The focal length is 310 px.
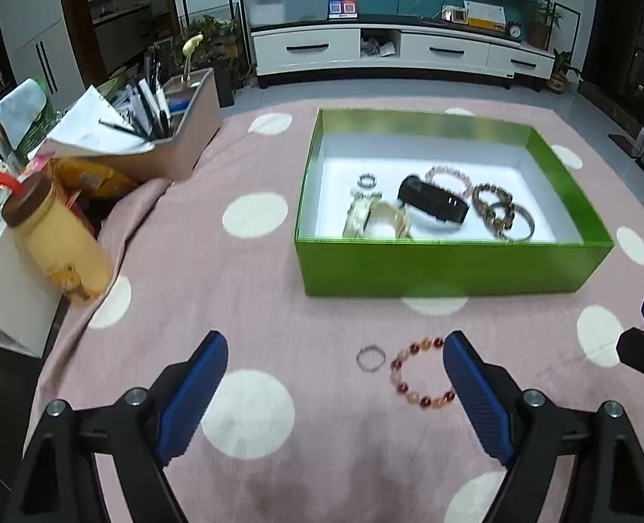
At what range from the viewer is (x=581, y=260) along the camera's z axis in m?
0.198

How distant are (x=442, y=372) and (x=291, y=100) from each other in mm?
1608

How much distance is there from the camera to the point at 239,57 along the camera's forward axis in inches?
61.08

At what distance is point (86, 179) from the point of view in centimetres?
28.6

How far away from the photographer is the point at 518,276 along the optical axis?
0.725 ft

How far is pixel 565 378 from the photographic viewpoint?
0.627 feet

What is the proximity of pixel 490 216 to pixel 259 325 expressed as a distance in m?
0.253

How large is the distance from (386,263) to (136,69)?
143.70 inches

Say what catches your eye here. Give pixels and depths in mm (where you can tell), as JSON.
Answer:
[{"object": "bracelet", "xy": [421, 374]}, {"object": "box", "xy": [441, 268], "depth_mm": 217}]

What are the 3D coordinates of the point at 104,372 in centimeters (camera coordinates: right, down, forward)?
(-19.8, 10.3, 22.1)

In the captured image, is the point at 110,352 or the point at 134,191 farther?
the point at 134,191

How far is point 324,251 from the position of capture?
0.695 ft

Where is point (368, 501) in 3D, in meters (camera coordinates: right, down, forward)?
(0.029, 0.160, 0.161)

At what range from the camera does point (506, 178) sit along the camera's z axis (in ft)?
1.132

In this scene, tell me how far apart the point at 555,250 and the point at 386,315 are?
0.485 feet

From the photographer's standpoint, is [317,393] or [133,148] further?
[133,148]

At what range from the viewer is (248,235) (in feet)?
1.021

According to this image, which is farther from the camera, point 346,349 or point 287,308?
point 287,308
